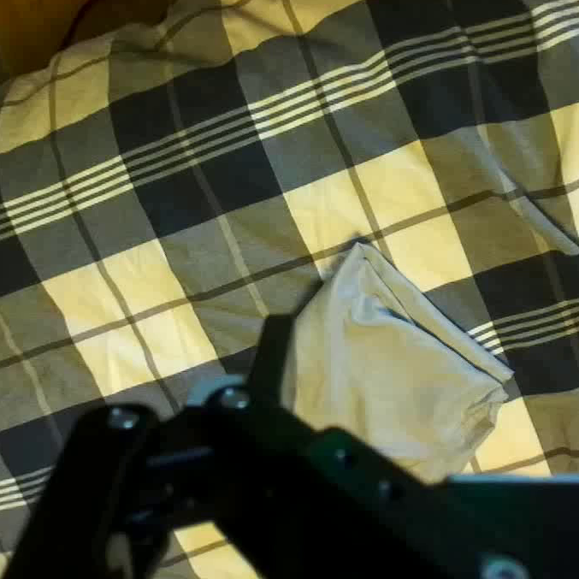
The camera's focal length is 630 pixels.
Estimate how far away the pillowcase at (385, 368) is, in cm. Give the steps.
Physical size: about 25.7 cm
Opposite edges: (304, 308), (483, 442)
Size in the image = sqrt((483 - 304)^2 + (442 - 308)^2) = 224 px
Depth = focal length * physical size / size in the image = 630 * 25.7 / 224 = 72.3 cm
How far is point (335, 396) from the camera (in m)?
0.707
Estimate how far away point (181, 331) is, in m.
0.737
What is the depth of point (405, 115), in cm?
63.4
